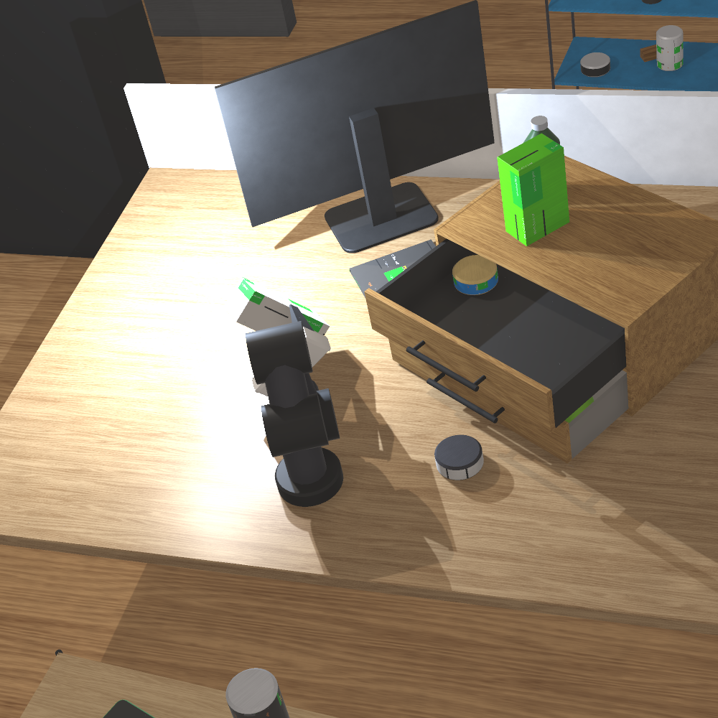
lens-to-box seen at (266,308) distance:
2.69 m.
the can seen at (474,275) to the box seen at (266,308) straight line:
0.40 m.
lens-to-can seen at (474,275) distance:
2.70 m.
